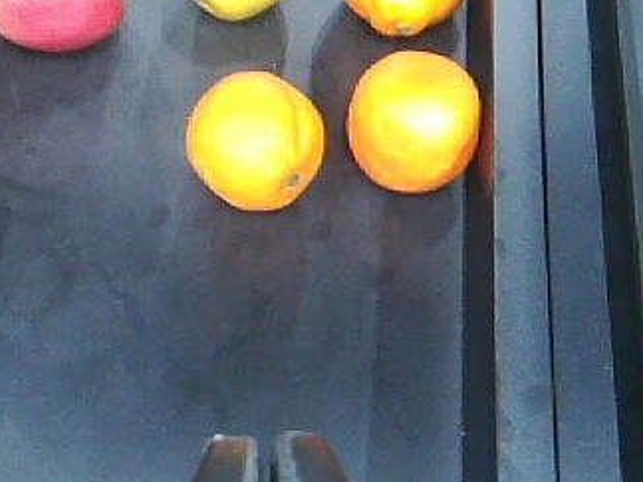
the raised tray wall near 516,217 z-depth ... 485 mm
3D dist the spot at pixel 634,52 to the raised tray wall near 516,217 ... 165 mm
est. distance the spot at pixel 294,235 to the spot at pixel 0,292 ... 162 mm
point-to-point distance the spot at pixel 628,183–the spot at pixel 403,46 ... 171 mm
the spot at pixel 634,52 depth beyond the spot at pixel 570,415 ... 156 mm
